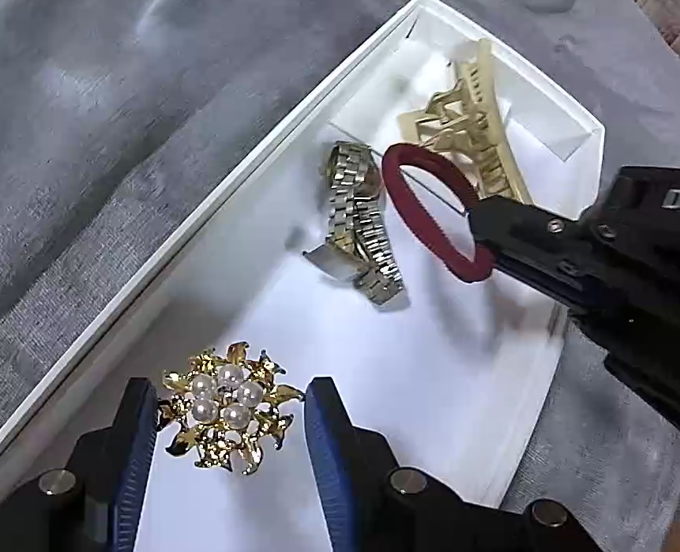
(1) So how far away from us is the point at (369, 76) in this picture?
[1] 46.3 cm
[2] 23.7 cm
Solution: 2
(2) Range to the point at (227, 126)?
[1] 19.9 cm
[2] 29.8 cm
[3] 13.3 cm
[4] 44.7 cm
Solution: 1
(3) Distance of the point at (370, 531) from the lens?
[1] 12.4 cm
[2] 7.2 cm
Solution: 2
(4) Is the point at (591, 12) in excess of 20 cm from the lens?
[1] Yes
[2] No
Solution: 1
